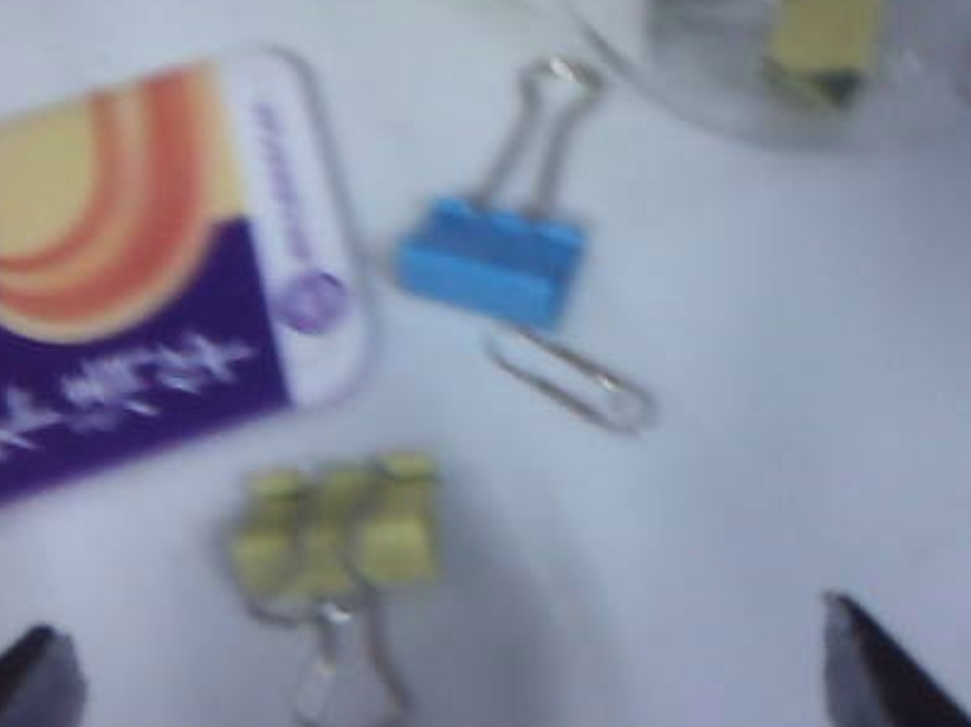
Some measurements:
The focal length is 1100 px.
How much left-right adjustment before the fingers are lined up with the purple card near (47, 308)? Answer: left by 7.0 cm
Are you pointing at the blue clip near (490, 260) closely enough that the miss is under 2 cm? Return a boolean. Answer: true
